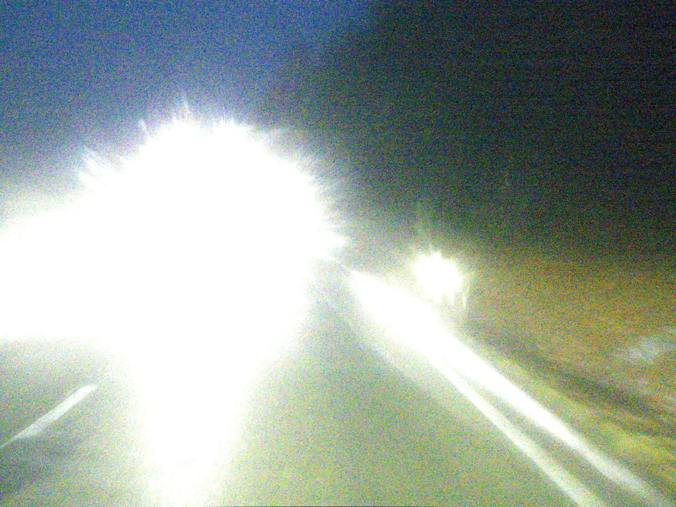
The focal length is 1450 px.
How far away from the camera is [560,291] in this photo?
21439mm

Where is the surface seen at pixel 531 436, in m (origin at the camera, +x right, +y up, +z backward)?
(1.40, -1.32, -10.51)

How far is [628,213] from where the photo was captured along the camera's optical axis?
79.1ft

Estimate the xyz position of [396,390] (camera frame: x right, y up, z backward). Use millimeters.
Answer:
(538, -1267, -13462)

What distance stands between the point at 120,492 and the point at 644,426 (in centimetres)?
389

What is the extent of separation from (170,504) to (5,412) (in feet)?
14.3

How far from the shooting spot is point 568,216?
30860 millimetres

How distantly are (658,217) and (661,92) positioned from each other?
5.98m

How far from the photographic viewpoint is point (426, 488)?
8367 millimetres

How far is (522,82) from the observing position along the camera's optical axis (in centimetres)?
4254

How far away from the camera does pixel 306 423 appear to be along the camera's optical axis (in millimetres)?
11259

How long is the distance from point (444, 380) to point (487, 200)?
3588 centimetres

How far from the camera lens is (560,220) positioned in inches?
1194

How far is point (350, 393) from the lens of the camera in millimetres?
13543

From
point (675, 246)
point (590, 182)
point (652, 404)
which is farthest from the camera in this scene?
point (590, 182)

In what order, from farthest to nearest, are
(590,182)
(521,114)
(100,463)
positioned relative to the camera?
1. (521,114)
2. (590,182)
3. (100,463)

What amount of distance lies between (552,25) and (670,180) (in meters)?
8.58

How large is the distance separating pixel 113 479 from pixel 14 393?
181 inches

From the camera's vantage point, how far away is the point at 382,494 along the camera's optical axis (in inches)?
327

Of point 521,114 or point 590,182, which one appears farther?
point 521,114

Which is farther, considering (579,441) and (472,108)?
(472,108)

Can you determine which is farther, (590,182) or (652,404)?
(590,182)

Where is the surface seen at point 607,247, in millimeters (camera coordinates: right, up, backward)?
(4171, 90, -22424)
